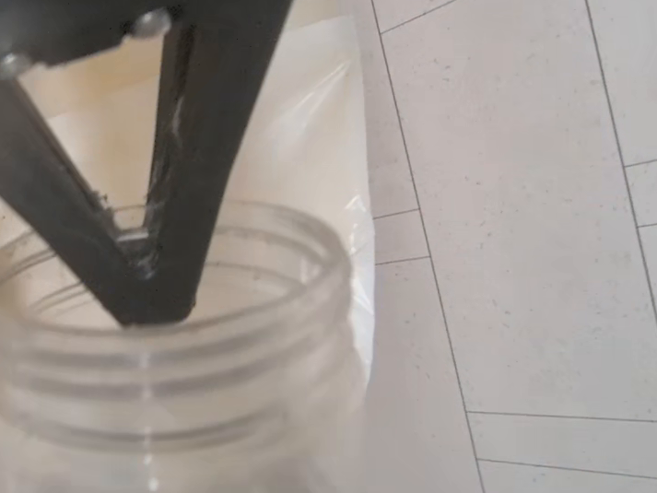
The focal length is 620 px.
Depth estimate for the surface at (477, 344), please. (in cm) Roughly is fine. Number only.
56
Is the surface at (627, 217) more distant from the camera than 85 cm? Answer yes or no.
No.
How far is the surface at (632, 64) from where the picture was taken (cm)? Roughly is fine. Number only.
47
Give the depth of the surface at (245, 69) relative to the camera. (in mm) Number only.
89
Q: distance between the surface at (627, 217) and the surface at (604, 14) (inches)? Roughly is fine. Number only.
5
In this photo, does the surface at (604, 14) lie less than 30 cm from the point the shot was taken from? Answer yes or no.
No.
